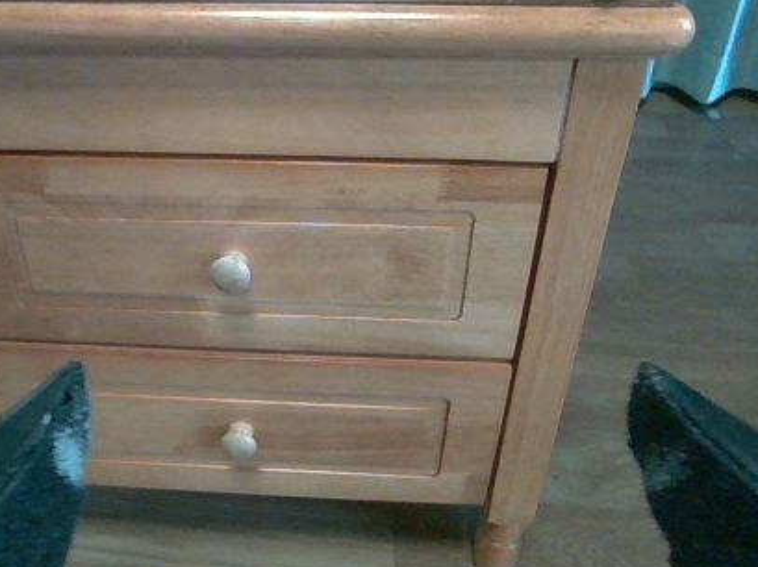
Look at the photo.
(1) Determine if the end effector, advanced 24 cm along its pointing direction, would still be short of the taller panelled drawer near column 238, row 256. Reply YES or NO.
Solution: YES.
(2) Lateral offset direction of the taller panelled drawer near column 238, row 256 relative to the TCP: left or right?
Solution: Left.
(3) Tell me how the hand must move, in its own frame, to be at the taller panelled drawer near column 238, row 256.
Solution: Left: 3.8 cm / down: 18.2 cm / forward: 30.8 cm.
